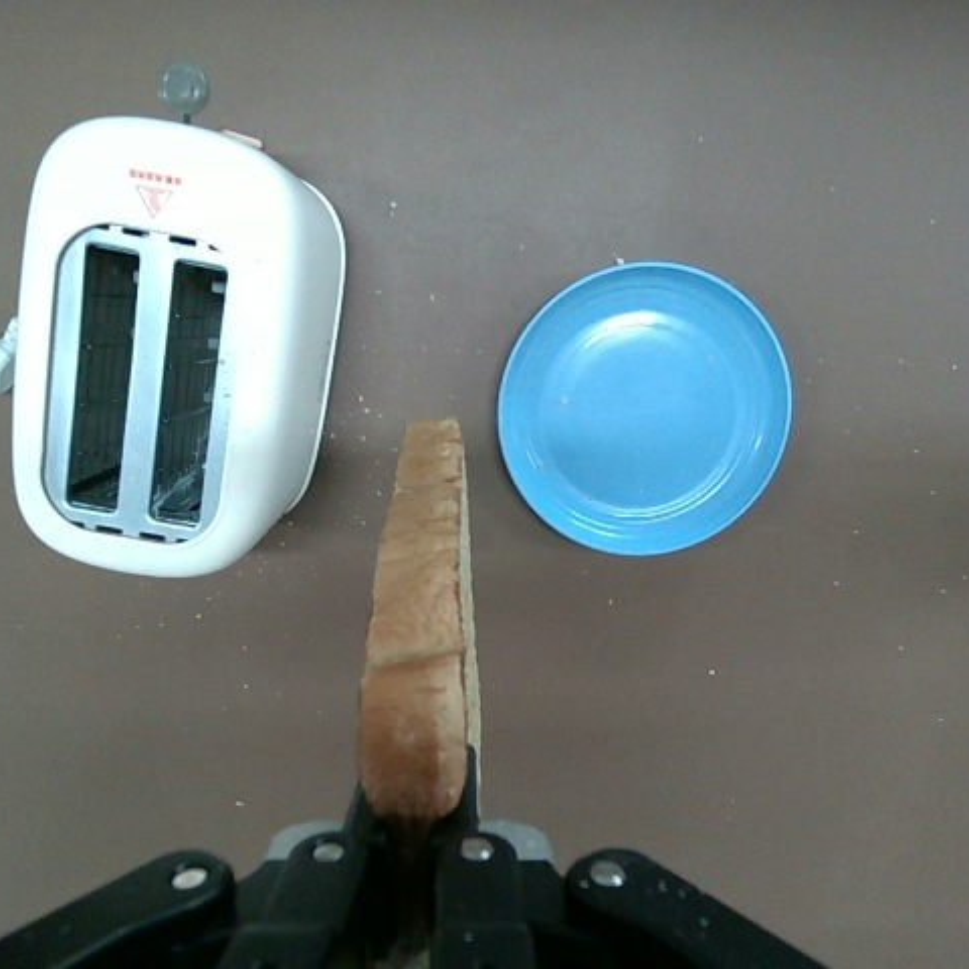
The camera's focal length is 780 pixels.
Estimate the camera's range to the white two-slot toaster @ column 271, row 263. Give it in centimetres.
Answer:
36.4
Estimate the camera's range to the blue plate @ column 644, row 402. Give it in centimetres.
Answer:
53.9
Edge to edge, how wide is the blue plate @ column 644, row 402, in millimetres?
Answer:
200
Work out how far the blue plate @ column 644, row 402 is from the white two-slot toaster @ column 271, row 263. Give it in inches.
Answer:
11.0
